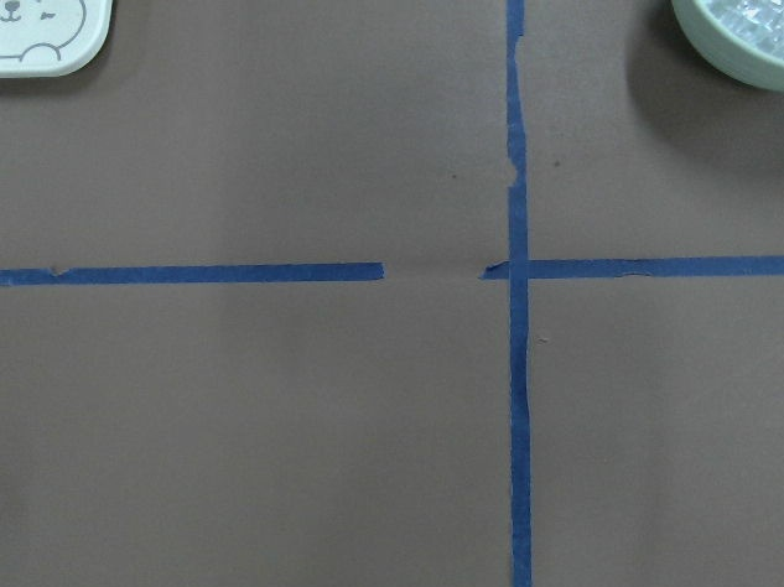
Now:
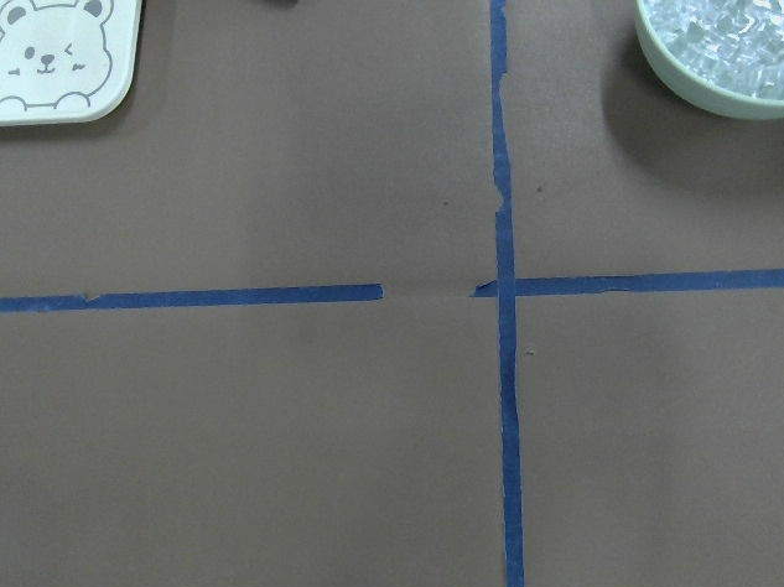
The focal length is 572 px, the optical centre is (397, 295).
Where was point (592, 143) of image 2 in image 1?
[615, 114]
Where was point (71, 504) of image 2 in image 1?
[36, 498]
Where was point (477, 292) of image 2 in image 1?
[487, 274]
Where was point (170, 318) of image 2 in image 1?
[148, 296]
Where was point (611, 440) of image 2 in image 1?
[628, 435]
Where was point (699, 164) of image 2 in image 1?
[729, 140]
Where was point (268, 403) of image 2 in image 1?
[256, 390]
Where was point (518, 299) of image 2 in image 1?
[531, 282]
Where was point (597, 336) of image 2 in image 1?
[616, 323]
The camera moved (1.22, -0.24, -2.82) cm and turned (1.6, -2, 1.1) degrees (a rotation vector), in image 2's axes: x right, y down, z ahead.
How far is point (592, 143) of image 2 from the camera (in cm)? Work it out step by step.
Match in image 1: (615, 114)
Lens distortion: small
With the camera's turn undone = (615, 114) rotated by (-1.6, 2, -1.1) degrees = (633, 125)
Disparity in x = 633 - 592 = 41 px
Pixels from centre = 633 - 397 = 236 px
Depth = (focal length * move right - pixels from centre * move ahead) / disparity = (572 * 1.22 - 236 * (-2.82)) / 41 = (697.84 - (-665.52)) / 41 = 1363.36 / 41 = 33.3 cm
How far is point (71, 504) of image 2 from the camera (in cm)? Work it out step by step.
Match in image 1: (36, 498)
Lens distortion: small
With the camera's turn undone = (36, 498) rotated by (-1.6, 2, -1.1) degrees = (64, 518)
Disparity in y = 518 - 504 = 14 px
Pixels from centre = 518 - 295 = 223 px
Depth = (focal length * move down - pixels from centre * move ahead) / disparity = (572 * (-0.24) - 223 * (-2.82)) / 14 = (-137.28 - (-628.86)) / 14 = 491.58 / 14 = 35.1 cm
